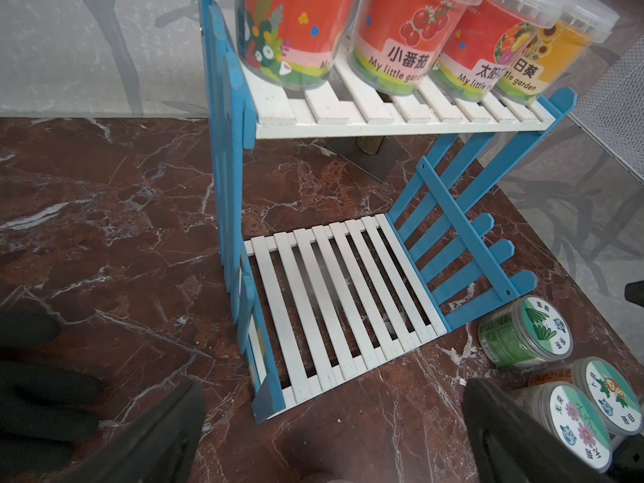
Operator: The dark glove at pixel (11, 376) — depth, in cm?
Robot: about 25.4 cm
Operator: Which has more distance from the camera: the spot at pixel (624, 245) or the spot at pixel (220, 294)?
Robot: the spot at pixel (624, 245)
Operator: How much distance lies between the spot at pixel (624, 245) and the dark glove at pixel (11, 376), point to point, in cm?
Robot: about 94.8 cm
Operator: I want the one farther from the camera, the spot at pixel (142, 54) or the spot at pixel (430, 377).
Robot: the spot at pixel (142, 54)
Operator: How far is the spot at pixel (135, 203) from where the picture was taken, in cm?
Robot: about 40.0 cm
Operator: Estimate the camera's range to the spot at pixel (481, 339). I need it in cm.
Robot: about 42.0 cm
